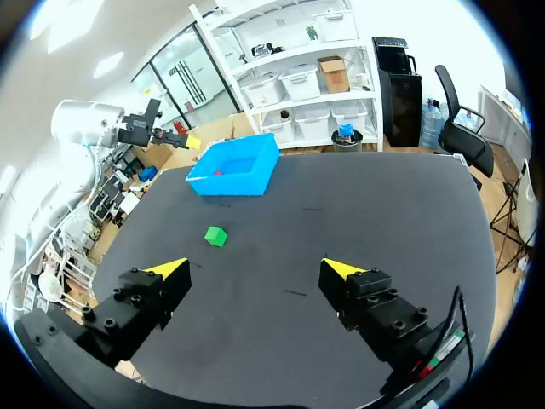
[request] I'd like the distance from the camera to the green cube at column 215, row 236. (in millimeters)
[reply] Roughly 347mm from the viewpoint.
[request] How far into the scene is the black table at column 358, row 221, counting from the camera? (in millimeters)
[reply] Somewhere near 281mm.
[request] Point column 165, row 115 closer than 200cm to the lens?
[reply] no
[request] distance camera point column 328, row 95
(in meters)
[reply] Close to 1.116m.
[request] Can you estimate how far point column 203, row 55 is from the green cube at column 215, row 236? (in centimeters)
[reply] Roughly 382.0cm.
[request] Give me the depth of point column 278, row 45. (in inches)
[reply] It's roughly 48.0in from the lens.
